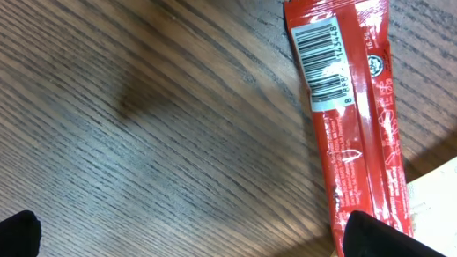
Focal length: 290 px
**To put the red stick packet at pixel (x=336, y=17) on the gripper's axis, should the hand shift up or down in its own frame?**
up

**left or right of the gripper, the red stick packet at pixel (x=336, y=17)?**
right

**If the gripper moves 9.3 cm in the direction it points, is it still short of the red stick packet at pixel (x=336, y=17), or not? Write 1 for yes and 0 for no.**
0

